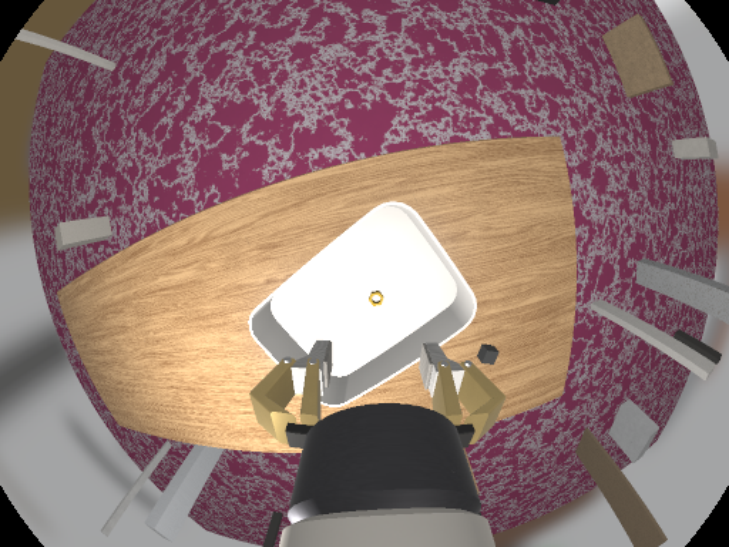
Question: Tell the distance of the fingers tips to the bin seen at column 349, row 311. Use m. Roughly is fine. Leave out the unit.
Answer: 0.22

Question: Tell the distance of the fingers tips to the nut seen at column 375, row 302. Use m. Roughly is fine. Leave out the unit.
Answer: 0.21

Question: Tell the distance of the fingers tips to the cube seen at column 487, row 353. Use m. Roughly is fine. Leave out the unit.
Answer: 0.29

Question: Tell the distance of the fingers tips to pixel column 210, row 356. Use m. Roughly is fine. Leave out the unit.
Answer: 0.41

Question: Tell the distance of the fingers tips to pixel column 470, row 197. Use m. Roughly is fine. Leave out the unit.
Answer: 0.28

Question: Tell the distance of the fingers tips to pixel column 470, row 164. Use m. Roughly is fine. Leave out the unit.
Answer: 0.30

